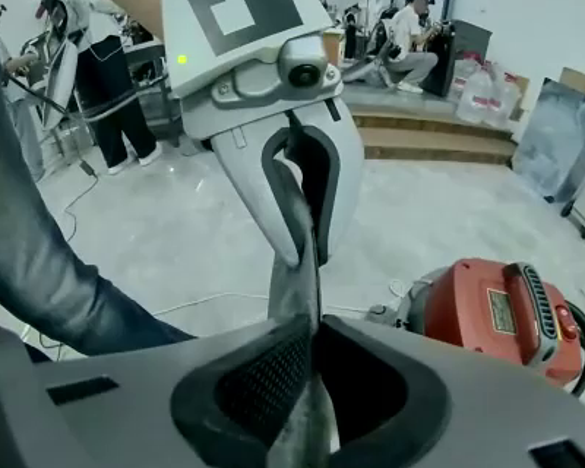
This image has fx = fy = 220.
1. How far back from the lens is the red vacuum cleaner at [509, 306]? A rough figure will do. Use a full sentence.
The photo places the red vacuum cleaner at [509, 306] at a depth of 20 cm.
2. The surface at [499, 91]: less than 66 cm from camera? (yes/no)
No
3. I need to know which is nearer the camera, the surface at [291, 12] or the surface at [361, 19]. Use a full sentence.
Between the surface at [291, 12] and the surface at [361, 19], the one more in the foreground is the surface at [291, 12].
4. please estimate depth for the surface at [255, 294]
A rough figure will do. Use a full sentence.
The camera is separated from the surface at [255, 294] by 75 cm.
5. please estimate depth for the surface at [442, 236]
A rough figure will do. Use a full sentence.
The surface at [442, 236] has a depth from the camera of 86 cm.
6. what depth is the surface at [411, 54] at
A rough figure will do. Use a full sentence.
The camera sees the surface at [411, 54] at a depth of 151 cm.
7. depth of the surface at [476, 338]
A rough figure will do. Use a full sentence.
The z-distance from the camera to the surface at [476, 338] is 19 cm.
